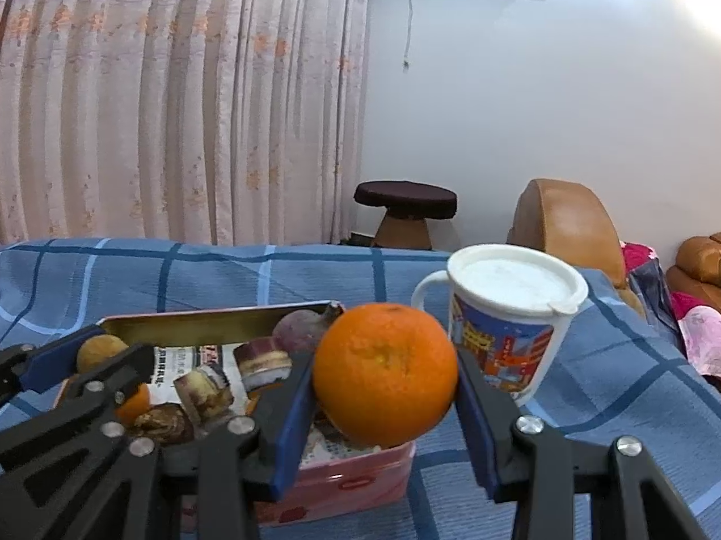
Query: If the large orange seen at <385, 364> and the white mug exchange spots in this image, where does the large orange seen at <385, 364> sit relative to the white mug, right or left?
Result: Right
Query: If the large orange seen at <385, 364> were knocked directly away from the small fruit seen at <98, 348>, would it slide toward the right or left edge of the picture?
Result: Right
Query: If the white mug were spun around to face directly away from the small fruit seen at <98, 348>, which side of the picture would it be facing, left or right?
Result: Right
